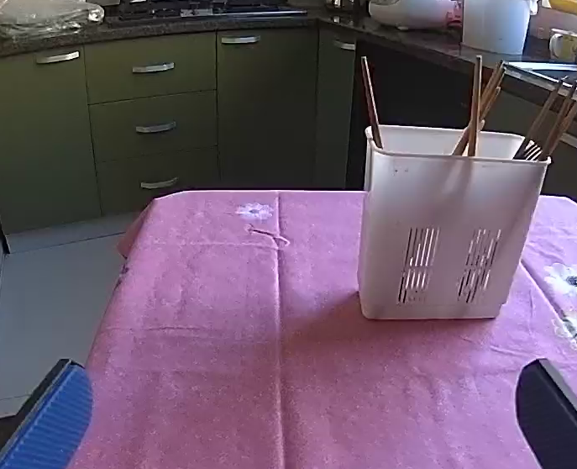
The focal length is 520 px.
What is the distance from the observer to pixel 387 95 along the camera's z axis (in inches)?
60.94

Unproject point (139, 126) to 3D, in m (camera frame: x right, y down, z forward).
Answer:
(-0.539, -0.388, 1.791)

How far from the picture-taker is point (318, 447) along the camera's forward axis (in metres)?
0.327

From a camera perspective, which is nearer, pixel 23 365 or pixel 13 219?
pixel 23 365

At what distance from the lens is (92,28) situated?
159.9 centimetres

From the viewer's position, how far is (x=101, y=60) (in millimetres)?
1611

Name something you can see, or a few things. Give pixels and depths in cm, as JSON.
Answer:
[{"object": "white slotted holder", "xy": [448, 234], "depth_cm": 39.7}]

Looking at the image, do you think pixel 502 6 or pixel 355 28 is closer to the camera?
pixel 502 6

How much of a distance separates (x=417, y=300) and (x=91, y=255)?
5.370ft

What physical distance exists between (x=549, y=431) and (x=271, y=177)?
6.729ft

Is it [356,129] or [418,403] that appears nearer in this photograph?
[418,403]

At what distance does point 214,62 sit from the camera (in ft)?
5.846

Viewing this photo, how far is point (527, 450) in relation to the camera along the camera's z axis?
315 millimetres

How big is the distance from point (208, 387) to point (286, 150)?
176.7cm

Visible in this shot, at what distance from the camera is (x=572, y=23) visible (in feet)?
4.505

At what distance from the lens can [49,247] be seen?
1855mm

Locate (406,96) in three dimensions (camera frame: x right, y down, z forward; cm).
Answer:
(34.8, -40.6, 145.7)

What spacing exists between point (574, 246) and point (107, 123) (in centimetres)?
158.8
